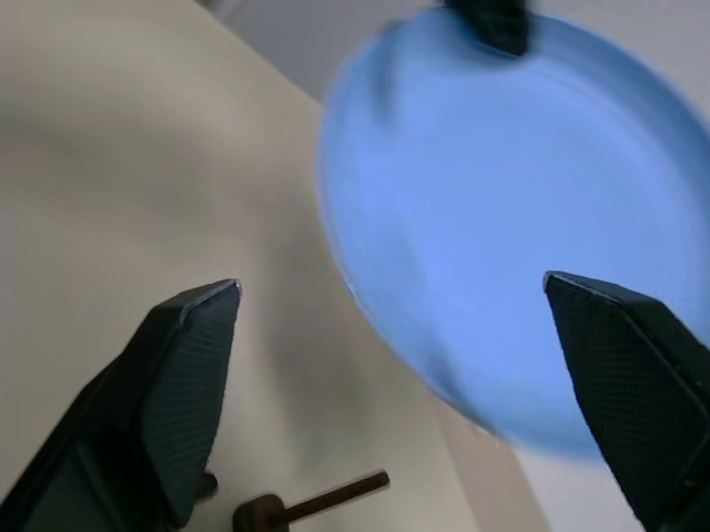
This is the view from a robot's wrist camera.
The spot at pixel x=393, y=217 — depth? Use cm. The spot at pixel x=393, y=217 is at a depth of 16.9 centimetres.
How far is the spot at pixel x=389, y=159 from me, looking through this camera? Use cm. The distance from the camera to the spot at pixel x=389, y=159 is 18.2 centimetres.
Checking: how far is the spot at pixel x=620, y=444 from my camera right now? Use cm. The camera is separated from the spot at pixel x=620, y=444 by 7.7 centimetres.
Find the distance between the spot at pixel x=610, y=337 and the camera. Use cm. Seen from the camera, the spot at pixel x=610, y=337 lies at a depth of 7.8 centimetres.
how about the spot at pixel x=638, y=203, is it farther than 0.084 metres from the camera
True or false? True.
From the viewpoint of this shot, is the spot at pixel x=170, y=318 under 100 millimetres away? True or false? True.
